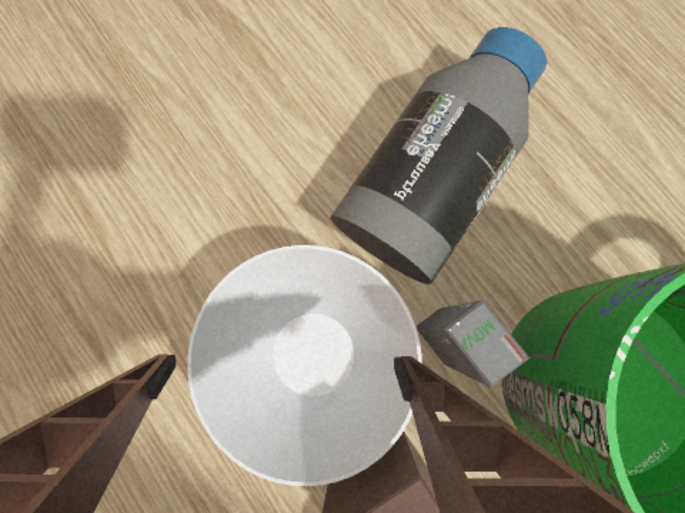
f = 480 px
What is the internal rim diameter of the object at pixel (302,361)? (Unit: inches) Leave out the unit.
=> 3.3
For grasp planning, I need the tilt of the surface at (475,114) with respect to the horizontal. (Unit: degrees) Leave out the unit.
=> 6
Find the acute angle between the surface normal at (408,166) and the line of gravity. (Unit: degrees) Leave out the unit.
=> 18
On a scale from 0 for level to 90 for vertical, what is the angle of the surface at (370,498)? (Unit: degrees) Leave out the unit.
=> 90
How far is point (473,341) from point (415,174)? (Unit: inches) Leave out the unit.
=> 2.7
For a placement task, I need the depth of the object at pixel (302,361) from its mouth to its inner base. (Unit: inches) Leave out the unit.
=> 1.6
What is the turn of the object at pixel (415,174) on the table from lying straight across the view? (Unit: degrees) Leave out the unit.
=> 56
